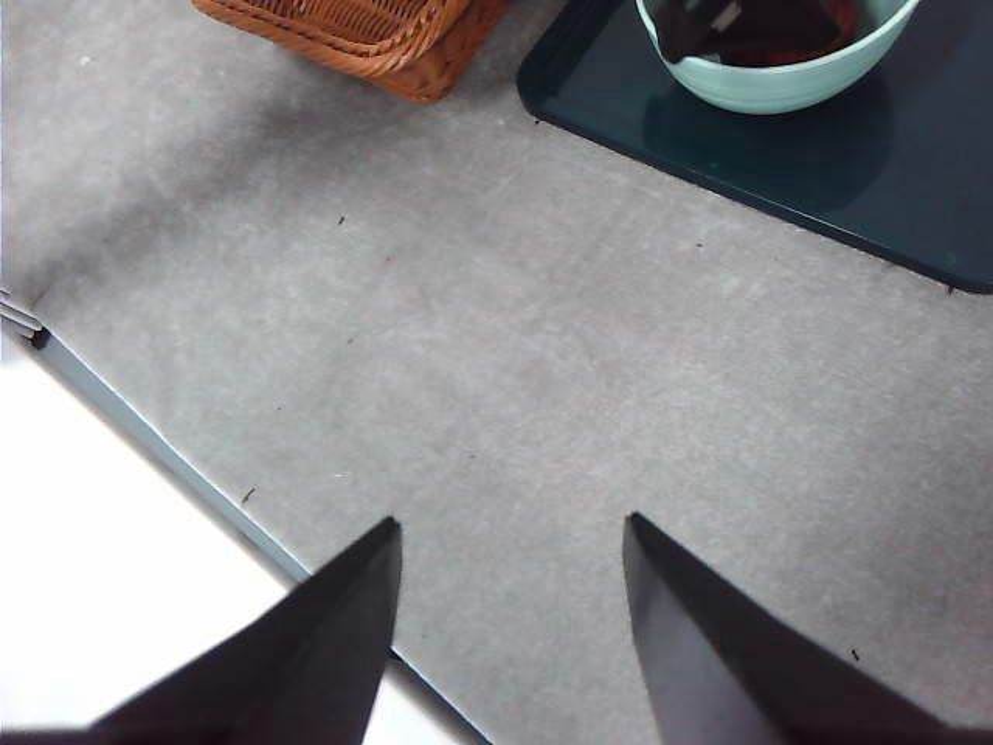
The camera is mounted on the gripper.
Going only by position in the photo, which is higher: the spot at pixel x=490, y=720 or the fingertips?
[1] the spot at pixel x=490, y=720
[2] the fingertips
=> 2
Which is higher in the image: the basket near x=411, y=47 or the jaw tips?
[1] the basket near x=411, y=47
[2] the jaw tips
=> 1
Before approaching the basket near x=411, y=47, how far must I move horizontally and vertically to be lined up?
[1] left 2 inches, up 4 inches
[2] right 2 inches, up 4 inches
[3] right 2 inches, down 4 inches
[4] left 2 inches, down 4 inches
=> 1
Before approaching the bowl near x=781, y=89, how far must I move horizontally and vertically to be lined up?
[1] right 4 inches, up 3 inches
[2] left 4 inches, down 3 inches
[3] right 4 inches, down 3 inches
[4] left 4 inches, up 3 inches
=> 1
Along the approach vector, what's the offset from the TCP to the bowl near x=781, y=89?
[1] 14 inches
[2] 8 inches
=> 2
